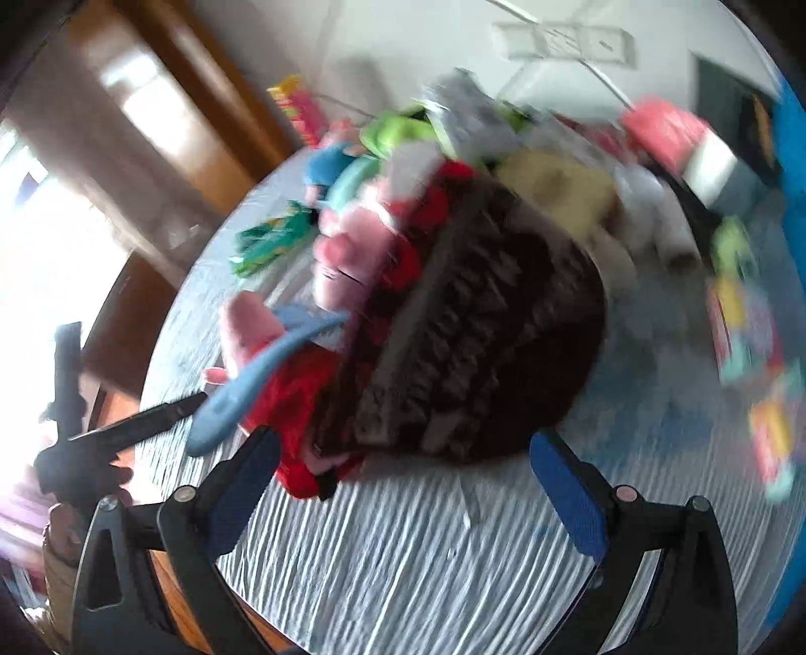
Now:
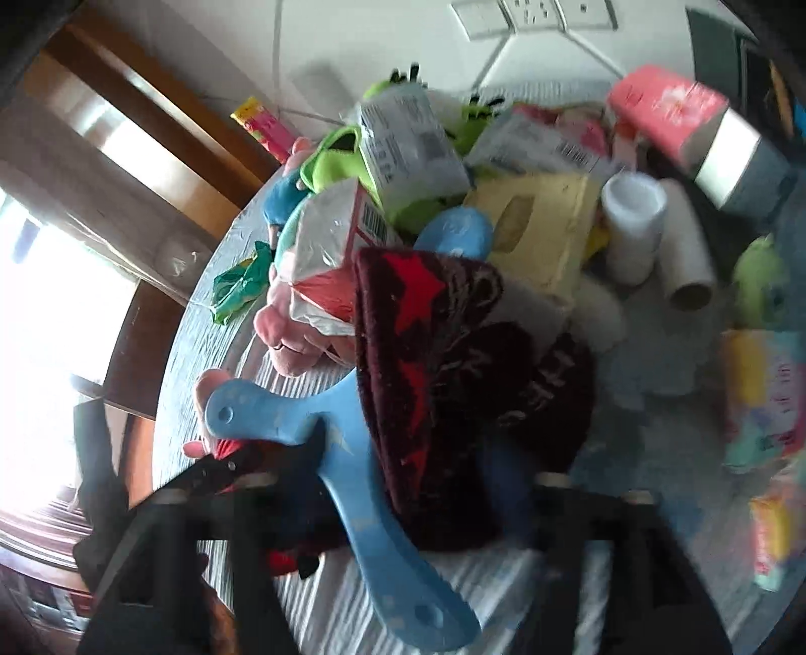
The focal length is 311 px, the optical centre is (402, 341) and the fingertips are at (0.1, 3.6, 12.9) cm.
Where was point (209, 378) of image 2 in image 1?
[243, 298]
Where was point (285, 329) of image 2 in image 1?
[352, 251]
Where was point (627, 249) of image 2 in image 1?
[633, 224]
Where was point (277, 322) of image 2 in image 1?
[346, 245]
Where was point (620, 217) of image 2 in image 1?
[628, 198]
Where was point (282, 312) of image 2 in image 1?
[352, 236]
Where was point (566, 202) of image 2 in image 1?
[587, 178]
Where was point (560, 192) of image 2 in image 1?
[582, 171]
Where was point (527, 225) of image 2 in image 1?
[555, 191]
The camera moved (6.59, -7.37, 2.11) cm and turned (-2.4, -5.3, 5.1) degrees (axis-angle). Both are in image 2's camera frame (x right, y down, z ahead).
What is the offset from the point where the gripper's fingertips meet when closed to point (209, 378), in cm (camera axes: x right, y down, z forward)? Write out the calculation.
Match in image 1: (243, 298)
Lens distortion: too large to triangulate
Depth ~ 25.1 cm
Right of the camera ~ -18.2 cm
Down from the camera ~ 3.5 cm
From the fingertips = (right, down, depth) - fingertips = (-18.2, 3.5, 25.1) - (0.1, 3.6, 12.9) = (-18.3, -0.1, 12.2) cm
Between the fingers? no
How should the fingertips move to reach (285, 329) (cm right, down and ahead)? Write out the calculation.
Match in image 1: (352, 251)
Lens distortion: small
With the camera's turn undone = (352, 251) rotated by (2.4, 5.3, -5.1) degrees = (372, 241)
Shift in y = 241 - 329 = -88 px
Pixels from centre = 241 - 341 = -100 px
Depth = (focal length * move down - pixels from centre * move ahead) / shift = (311 * (-7.37) - (-100) * 2.11) / (-88) = (-2292.07 - (-211)) / (-88) = -2081.07 / (-88) = 23.6 cm
Right of the camera ~ -9.4 cm
Down from the camera ~ -1.0 cm
From the fingertips = (right, down, depth) - fingertips = (-9.4, -1.0, 23.6) - (0.1, 3.6, 12.9) = (-9.5, -4.6, 10.7) cm
Between the fingers? no
